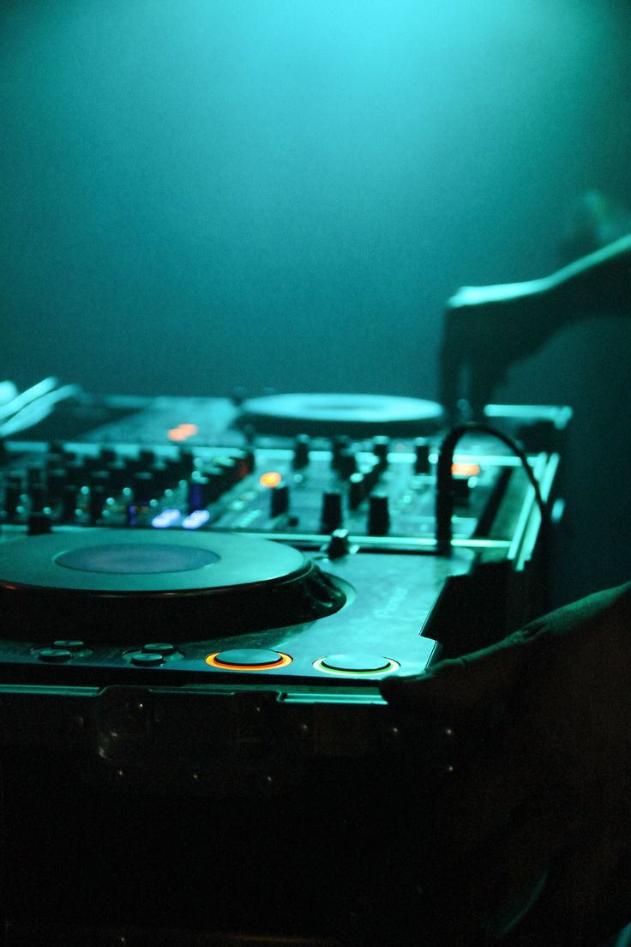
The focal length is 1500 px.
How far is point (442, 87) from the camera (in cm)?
163.2
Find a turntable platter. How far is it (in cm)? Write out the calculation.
Pixel: (343, 415)
Endpoints: (244, 413), (442, 417)
Size in the image = sqrt((442 - 244)^2 + (417 - 413)^2) = 198 px
True size ≈ 18.9 cm
Distance = focal length * true size / size in the image = 1500 * 18.9 / 198 = 143.2 cm
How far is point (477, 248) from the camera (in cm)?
166.4
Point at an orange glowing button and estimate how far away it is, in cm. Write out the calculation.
Pixel: (248, 659)
Endpoints: (207, 659), (291, 659)
Size in the image = 291 - 207 = 84 px
True size ≈ 4.3 cm
Distance = focal length * true size / size in the image = 1500 * 4.3 / 84 = 76.8 cm
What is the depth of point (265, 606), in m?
0.830
